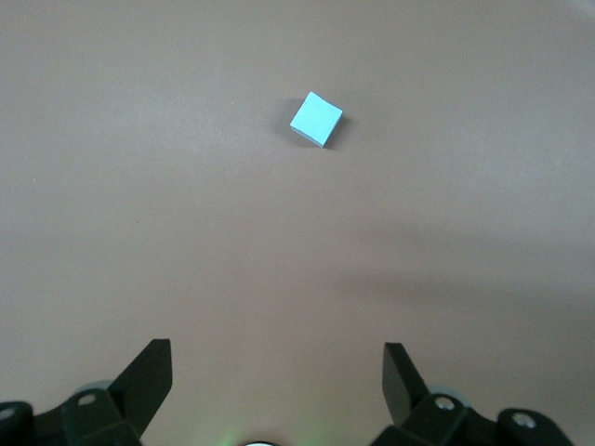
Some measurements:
Prompt: I need to line up with the blue block at (316,119). How far sideways in centimeters? Positive means right.
Response: 3.4

Prompt: By how much should the gripper move forward to bring its tips level with the blue block at (316,119) in centimeters?
Response: 40.4

